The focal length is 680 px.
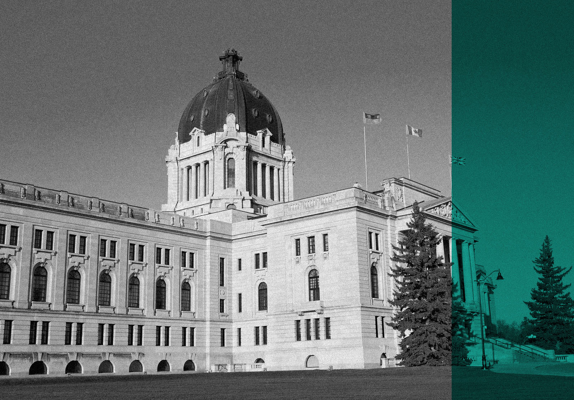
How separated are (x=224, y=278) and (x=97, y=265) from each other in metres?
15.2

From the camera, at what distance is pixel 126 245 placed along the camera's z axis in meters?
62.0

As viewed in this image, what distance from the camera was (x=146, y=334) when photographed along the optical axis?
2442 inches

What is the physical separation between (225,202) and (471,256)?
28531mm

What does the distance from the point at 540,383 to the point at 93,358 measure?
40.2 m

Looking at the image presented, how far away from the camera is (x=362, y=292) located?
57750mm

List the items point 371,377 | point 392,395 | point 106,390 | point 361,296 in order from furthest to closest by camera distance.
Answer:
point 361,296 > point 371,377 > point 106,390 > point 392,395

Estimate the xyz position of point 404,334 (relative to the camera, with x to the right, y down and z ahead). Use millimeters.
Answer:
(9362, 10701, 53625)

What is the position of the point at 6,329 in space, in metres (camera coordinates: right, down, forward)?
(-21.68, 9.96, 52.12)

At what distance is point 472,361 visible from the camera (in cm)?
5841

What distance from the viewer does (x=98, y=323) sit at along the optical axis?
58.6 meters

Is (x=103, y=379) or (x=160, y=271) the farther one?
(x=160, y=271)

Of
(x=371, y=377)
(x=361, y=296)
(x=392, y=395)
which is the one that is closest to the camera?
(x=392, y=395)

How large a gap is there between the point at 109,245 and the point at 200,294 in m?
11.6

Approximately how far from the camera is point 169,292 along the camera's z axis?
65.1 meters

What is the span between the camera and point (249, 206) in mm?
79750

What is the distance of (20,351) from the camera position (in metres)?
52.4

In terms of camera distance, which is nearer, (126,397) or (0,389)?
(126,397)

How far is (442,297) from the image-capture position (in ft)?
172

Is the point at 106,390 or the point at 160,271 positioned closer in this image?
the point at 106,390

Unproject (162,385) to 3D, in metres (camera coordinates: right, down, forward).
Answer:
(-5.76, 8.59, 31.28)

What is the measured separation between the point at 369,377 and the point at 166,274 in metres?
32.7

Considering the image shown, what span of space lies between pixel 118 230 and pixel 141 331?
31.2 ft
